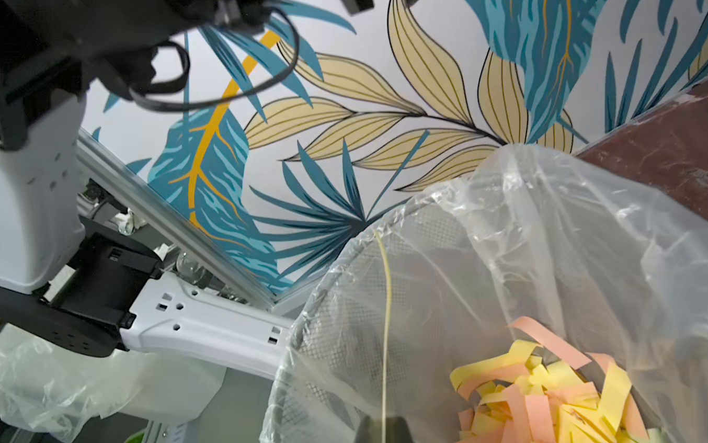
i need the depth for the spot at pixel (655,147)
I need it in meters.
That's 0.469 m.

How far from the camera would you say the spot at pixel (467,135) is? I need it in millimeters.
I'd estimate 580 mm.

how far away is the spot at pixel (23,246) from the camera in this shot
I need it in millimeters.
The spot at pixel (23,246) sits about 252 mm away.

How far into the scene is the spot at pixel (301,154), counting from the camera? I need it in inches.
23.0 in from the camera.

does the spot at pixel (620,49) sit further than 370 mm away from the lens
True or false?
true

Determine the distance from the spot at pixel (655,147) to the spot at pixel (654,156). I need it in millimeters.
Roughly 18 mm in a straight line.

